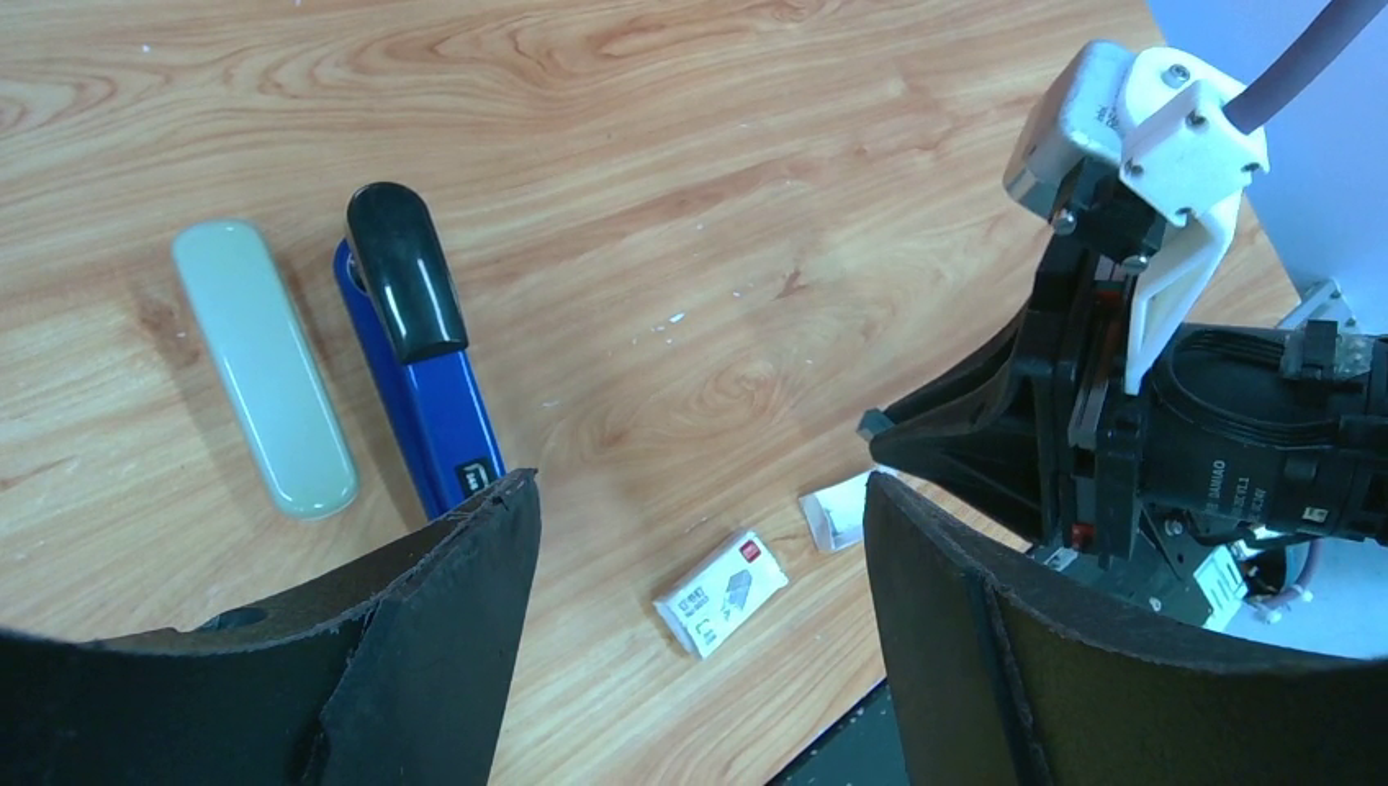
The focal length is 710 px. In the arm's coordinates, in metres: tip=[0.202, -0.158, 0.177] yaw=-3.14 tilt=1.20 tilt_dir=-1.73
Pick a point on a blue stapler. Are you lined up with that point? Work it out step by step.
Blue stapler: at (429, 390)
Going straight down, the gripper lands at: (538, 541)
Gap right in the picture ≈ -0.052 m
Gap up in the picture ≈ 0.046 m
Picture right, in the arm's axes = (cos(yaw), sin(yaw)) = (cos(-3.14), sin(-3.14)) = (-1.000, -0.002)
Picture up, in the arm's axes = (-sin(yaw), cos(yaw)) = (0.002, -1.000)
Move = gap right × picture right + gap up × picture up = -0.052 × (-1.000, -0.002) + 0.046 × (0.002, -1.000) = (0.052, -0.046) m
Goal = tip + move = (0.202, -0.158) + (0.052, -0.046) = (0.254, -0.204) m
Length of the move = √(0.052² + (-0.046)²) = 0.069 m
Lined up (within 0.02 m)? 0.069 ≥ 0.02, so no
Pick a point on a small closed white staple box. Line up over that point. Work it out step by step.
Small closed white staple box: at (722, 591)
Going straight down, the gripper lands at: (538, 541)
Gap right in the picture ≈ 0.079 m
Gap up in the picture ≈ -0.020 m
Picture right, in the arm's axes = (cos(yaw), sin(yaw)) = (cos(-3.14), sin(-3.14)) = (-1.000, -0.002)
Picture up, in the arm's axes = (-sin(yaw), cos(yaw)) = (0.002, -1.000)
Move = gap right × picture right + gap up × picture up = 0.079 × (-1.000, -0.002) + (-0.020) × (0.002, -1.000) = (-0.079, 0.020) m
Goal = tip + move = (0.202, -0.158) + (-0.079, 0.020) = (0.123, -0.138) m
Length of the move = √((-0.079)² + 0.020²) = 0.081 m
Lined up already (within 0.02 m)? 0.081 ≥ 0.02, so no
